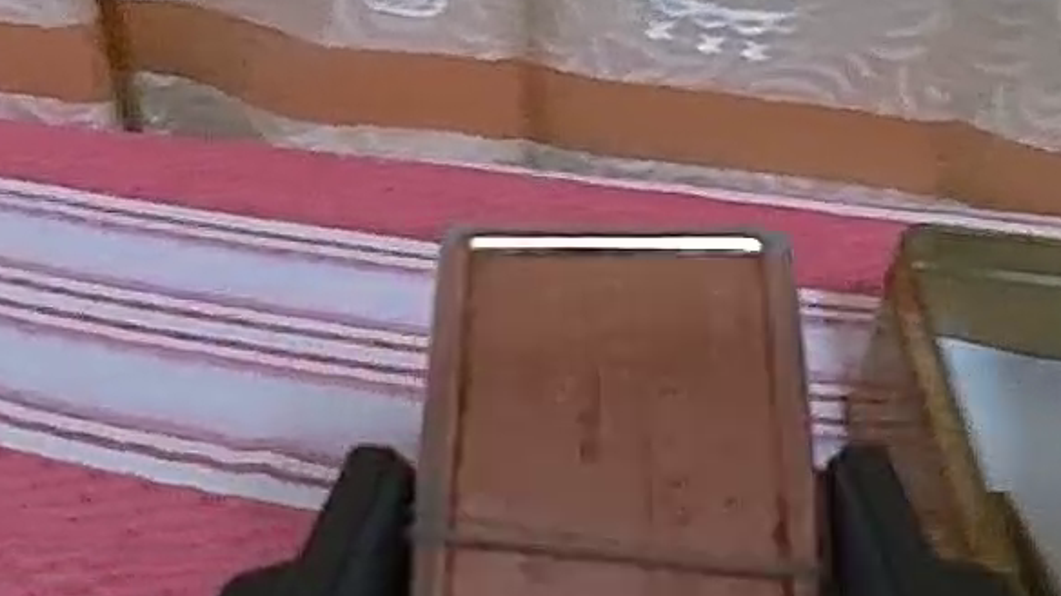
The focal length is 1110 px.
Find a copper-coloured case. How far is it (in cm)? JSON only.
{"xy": [614, 551], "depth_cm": 10.8}
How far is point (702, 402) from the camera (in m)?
0.12
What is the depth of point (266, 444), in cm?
25.0
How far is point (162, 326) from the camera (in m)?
0.28
